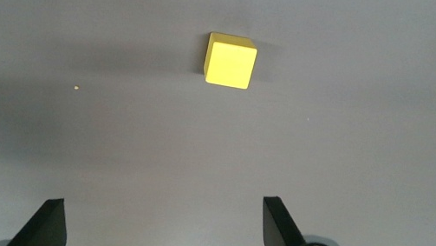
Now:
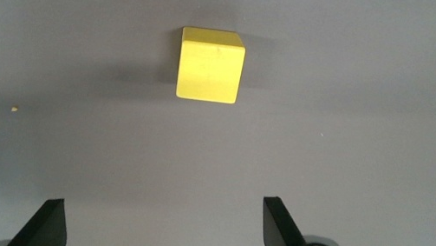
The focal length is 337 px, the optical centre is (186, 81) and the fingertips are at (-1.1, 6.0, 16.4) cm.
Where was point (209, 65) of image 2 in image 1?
[231, 60]
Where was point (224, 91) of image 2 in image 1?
[240, 80]
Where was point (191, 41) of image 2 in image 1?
[219, 42]
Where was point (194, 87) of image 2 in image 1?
[218, 75]
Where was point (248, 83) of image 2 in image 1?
[255, 76]
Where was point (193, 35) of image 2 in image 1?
[219, 38]
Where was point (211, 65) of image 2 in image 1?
[232, 60]
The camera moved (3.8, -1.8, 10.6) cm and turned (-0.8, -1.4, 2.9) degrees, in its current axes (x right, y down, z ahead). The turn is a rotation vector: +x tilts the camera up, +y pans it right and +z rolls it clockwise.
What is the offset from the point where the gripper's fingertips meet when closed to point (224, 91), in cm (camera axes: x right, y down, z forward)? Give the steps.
In image 1: (240, 80)
Lens distortion: small
Corrected for the turn = (240, 80) rotated by (0.8, 1.4, -2.9) degrees = (248, 72)
Shift in x = 248 − 224 = 24 px
Pixels from centre = 248 − 186 = 62 px
Depth = (focal length × move right − pixels from centre × move ahead) ÷ shift = (337 × 3.8 − 62 × 10.6) ÷ 24 = (1280.6 − 657.2) ÷ 24 = 623.4 ÷ 24 = 26.0 cm
Right of the camera = (x − centre x) × depth ÷ focal length = (224 − 186) × 26.0 ÷ 337 = 2.9 cm
Down from the camera = (y − centre y) × depth ÷ focal length = (91 − 81) × 26.0 ÷ 337 = 0.8 cm
Offset = (right, down, depth) − fingertips = (2.9, 0.8, 26.0) − (-1.1, 6.0, 16.4) = (4.0, -5.2, 9.6) cm
If I closed now, would that point be between the fingertips? no
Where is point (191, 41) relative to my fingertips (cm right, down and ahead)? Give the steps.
In image 1: (219, 42)
Lens distortion: small
Corrected for the turn = (219, 42) rotated by (0.8, 1.4, -2.9) degrees = (225, 35)
Shift in x = 225 − 191 = 34 px
Pixels from centre = 225 − 186 = 39 px
Depth = (focal length × move right − pixels from centre × move ahead) ÷ shift = (337 × 3.8 − 39 × 10.6) ÷ 34 = (1280.6 − 413.4) ÷ 34 = 867.2 ÷ 34 = 25.5 cm
Right of the camera = (x − centre x) × depth ÷ focal length = (191 − 186) × 25.5 ÷ 337 = 0.4 cm
Down from the camera = (y − centre y) × depth ÷ focal length = (41 − 81) × 25.5 ÷ 337 = -3.0 cm
Offset = (right, down, depth) − fingertips = (0.4, -3.0, 25.5) − (-1.1, 6.0, 16.4) = (1.5, -9.0, 9.1) cm
If I closed now, would that point be between the fingertips? no
